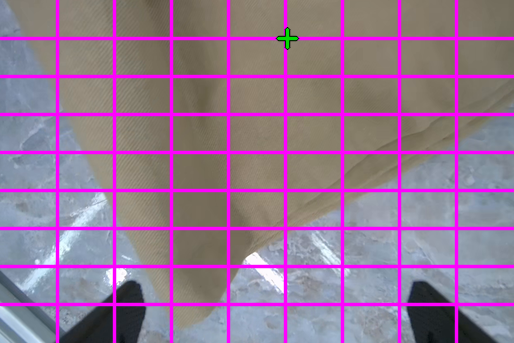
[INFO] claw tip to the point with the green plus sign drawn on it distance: 4.8 inches
